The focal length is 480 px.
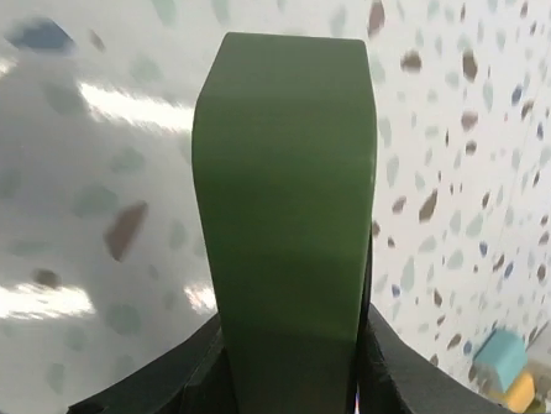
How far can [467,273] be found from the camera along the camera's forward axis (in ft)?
1.241

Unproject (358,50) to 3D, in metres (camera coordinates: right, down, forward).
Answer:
(0.016, -0.030, 0.094)

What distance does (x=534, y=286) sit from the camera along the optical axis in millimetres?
457

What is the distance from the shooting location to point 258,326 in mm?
98

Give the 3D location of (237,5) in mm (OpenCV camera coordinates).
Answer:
(-16, -90, 223)

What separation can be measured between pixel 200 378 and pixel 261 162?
0.041m

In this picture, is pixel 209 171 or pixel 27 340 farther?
pixel 27 340

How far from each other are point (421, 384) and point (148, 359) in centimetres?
17.9

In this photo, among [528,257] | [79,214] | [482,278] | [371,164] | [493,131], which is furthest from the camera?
[528,257]

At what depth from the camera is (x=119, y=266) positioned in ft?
0.708

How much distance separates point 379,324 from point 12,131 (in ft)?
0.488

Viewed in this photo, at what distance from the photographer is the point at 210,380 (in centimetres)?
9.2

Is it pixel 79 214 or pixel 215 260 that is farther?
pixel 79 214

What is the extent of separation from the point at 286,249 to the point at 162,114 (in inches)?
5.70

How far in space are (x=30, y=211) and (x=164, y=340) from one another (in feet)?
0.278

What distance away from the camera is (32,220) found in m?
0.193

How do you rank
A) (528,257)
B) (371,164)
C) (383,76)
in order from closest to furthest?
(371,164) → (383,76) → (528,257)

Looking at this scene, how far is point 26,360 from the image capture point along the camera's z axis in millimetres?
201

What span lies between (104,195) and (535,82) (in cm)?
34.9

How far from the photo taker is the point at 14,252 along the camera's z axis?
0.192m

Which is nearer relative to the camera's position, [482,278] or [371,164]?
[371,164]

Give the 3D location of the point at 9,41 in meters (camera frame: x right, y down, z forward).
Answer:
(-0.091, -0.057, 0.179)

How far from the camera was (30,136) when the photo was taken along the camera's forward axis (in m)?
0.188
